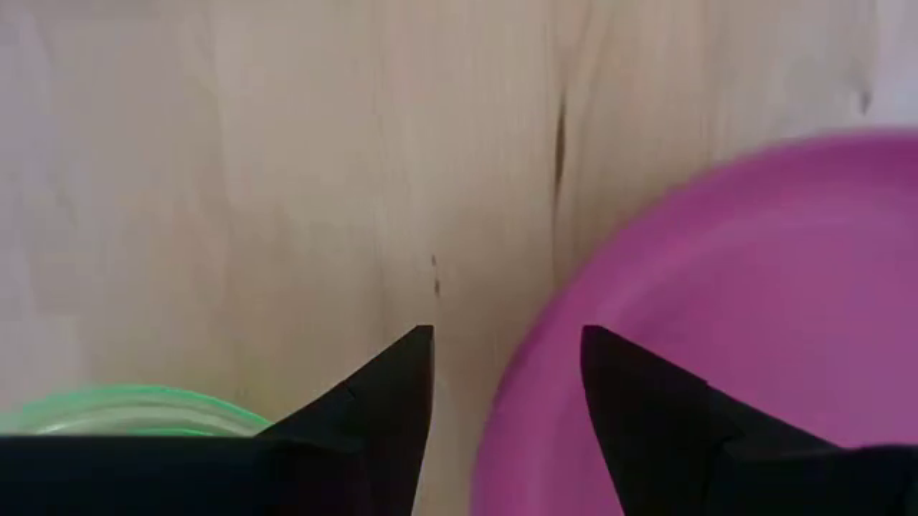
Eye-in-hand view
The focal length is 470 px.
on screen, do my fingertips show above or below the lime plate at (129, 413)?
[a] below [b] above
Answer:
[b]
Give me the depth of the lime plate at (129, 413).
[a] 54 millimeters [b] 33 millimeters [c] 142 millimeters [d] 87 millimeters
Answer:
[c]
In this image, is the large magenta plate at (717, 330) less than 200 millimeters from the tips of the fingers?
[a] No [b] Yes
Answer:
[b]
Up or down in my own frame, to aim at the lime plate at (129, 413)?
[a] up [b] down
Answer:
[b]
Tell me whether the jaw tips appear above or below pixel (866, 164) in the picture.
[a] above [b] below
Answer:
[b]
